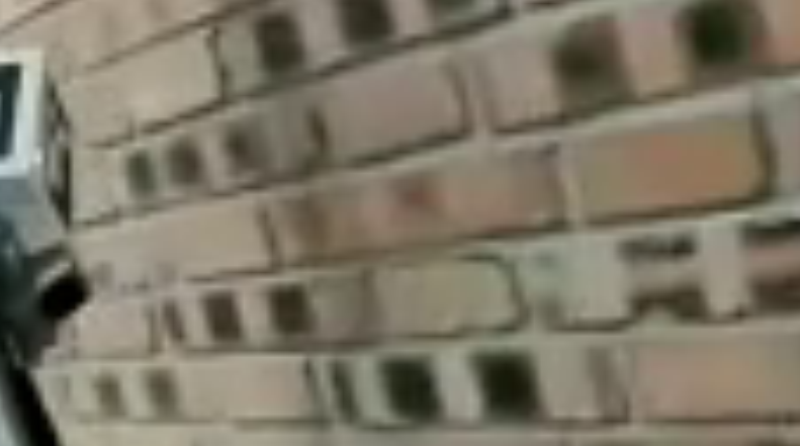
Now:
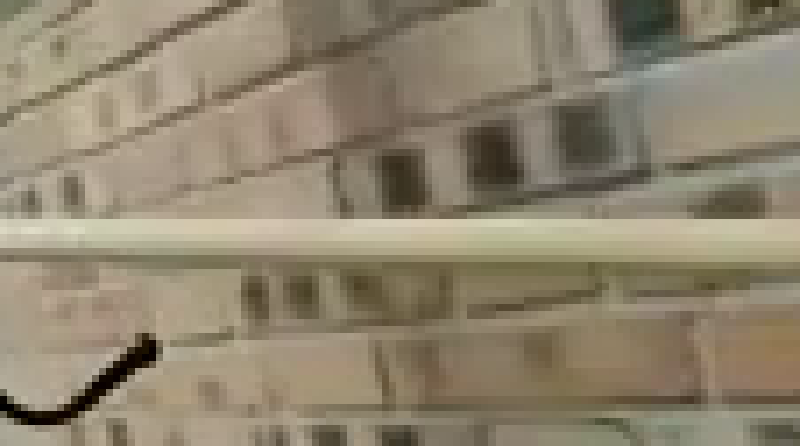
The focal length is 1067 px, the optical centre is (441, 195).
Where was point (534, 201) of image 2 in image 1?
[404, 50]
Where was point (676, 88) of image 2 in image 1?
out of view
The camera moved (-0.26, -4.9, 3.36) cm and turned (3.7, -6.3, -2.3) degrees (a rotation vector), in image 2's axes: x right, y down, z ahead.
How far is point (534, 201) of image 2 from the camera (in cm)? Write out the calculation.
Match in image 1: (404, 50)
Lens distortion: small
Corrected for the turn = (404, 50) rotated by (-3.7, 6.3, 2.3) degrees = (526, 120)
Parallax in y = 120 - 201 = -81 px
Pixels from centre = 120 - 195 = -75 px
Depth = (focal length * move down - pixels from centre * move ahead) / parallax = (1067 * (-4.9) - (-75) * 3.36) / (-81) = (-5228.3 - (-252)) / (-81) = -4976.3 / (-81) = 61.4 cm
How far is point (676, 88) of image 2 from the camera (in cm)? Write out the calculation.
Match in image 1: out of view, so can't triangulate
Estimated depth: about 53.1 cm
